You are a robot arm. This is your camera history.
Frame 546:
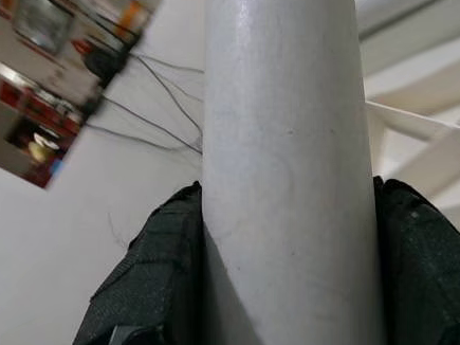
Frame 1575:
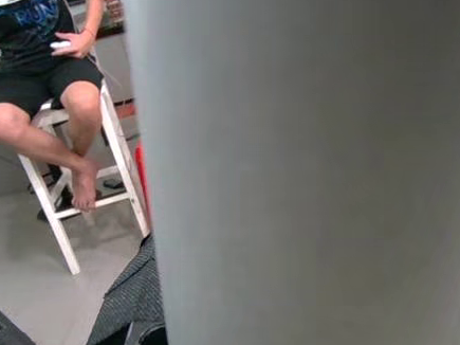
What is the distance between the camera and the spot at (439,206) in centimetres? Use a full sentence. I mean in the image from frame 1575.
The distance from the camera to the spot at (439,206) comes out to 4.3 centimeters.
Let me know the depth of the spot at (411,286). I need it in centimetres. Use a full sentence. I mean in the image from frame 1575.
The spot at (411,286) appears at a camera distance of 4.8 centimeters.
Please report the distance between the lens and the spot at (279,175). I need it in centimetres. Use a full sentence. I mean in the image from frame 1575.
From where the picture was taken, the spot at (279,175) is about 4.4 centimeters away.
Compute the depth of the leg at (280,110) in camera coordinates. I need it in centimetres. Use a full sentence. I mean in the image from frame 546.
The camera is separated from the leg at (280,110) by 8.1 centimeters.
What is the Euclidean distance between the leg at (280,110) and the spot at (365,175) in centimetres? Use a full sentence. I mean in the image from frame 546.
The Euclidean distance from the leg at (280,110) to the spot at (365,175) measures 2.1 centimeters.
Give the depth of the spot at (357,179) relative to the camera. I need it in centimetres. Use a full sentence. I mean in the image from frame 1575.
The distance between the lens and the spot at (357,179) is 4.2 centimeters.
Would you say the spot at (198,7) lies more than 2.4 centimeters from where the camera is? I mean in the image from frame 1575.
Yes
